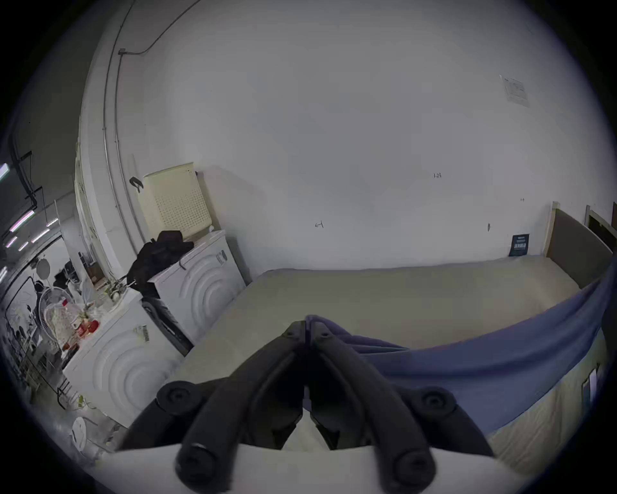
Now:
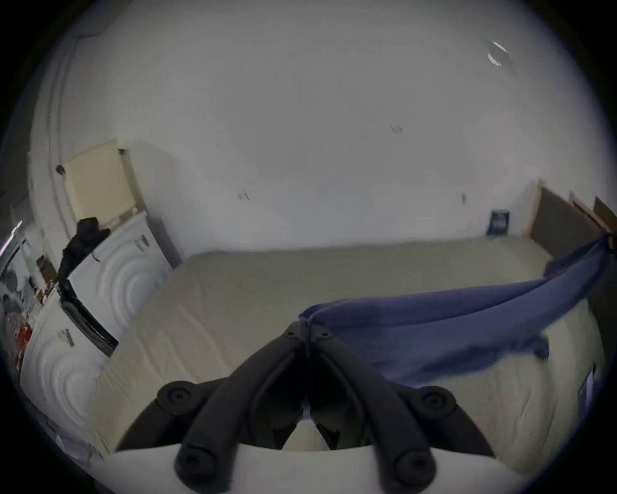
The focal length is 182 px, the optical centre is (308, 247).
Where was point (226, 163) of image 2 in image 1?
[307, 198]
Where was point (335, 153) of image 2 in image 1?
[394, 196]
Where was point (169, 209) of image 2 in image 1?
[246, 230]
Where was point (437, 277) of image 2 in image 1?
[467, 289]
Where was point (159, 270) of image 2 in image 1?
[234, 283]
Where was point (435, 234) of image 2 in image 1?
[467, 256]
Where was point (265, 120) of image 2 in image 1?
[341, 167]
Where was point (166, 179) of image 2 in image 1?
[247, 205]
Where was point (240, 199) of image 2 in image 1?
[317, 228]
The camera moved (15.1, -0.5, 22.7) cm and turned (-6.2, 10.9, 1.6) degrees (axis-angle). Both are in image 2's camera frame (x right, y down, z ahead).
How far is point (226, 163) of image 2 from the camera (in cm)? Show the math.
Match in image 1: (307, 198)
Lens distortion: too large to triangulate
Estimated depth ~ 65.4 cm
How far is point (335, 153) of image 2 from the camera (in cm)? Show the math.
Match in image 1: (394, 196)
Lens distortion: too large to triangulate
Estimated depth ~ 59.1 cm
